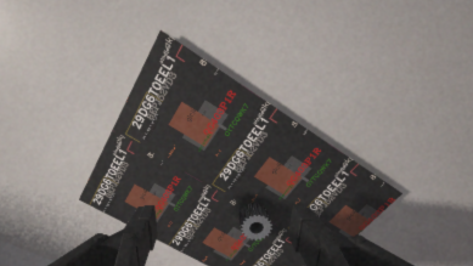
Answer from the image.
Work out where to send the fingers, relative to themselves, to reach the book.
Answer: right: 0.005 m, up: 0.017 m, forward: 0.052 m
how much sideways and how much vertical for the gripper to target the spot at column 148, row 157
Answer: left: 0.057 m, up: 0.024 m
Q: how far are the fingertips from the gear?
Answer: approximately 0.046 m
In the image from the wrist camera, what shift lines the gripper up on the spot at column 449, row 130?
Answer: right: 0.178 m, up: 0.046 m
In the image from the wrist camera, what shift lines the gripper up on the spot at column 383, row 164?
Answer: right: 0.136 m, up: 0.017 m
